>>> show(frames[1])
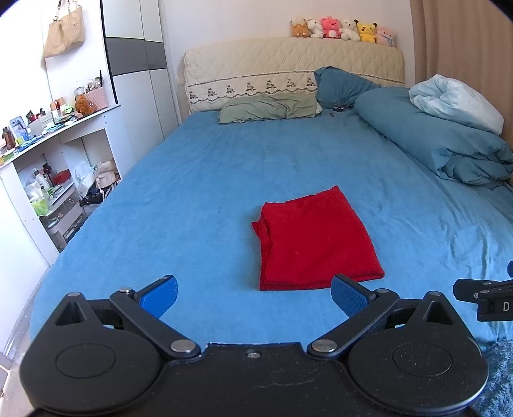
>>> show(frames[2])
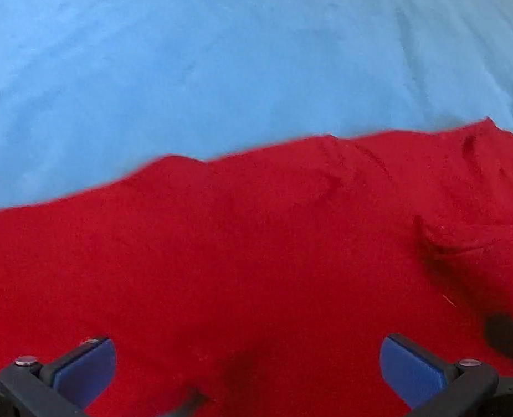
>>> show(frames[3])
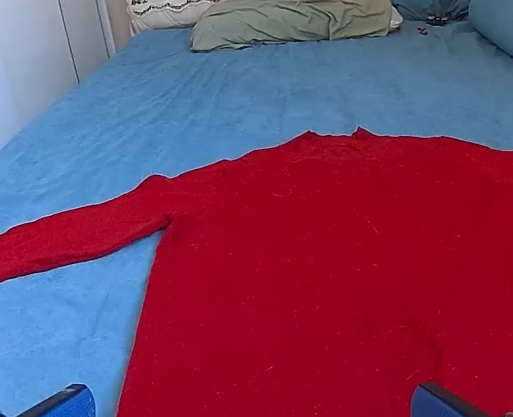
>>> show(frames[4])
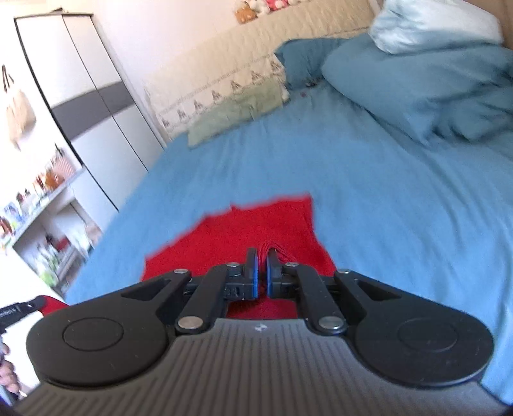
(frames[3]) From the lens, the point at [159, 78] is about 1196 millimeters away.
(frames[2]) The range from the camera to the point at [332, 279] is 201 millimeters.
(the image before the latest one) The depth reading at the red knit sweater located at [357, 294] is 423 millimeters.
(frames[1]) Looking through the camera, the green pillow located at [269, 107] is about 1348 millimeters away.
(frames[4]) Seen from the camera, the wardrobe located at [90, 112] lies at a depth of 1223 millimeters.
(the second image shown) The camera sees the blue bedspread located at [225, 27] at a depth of 368 millimeters.
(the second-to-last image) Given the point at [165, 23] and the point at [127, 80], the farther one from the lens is the point at [165, 23].
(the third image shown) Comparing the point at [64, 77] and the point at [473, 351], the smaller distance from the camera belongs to the point at [473, 351].
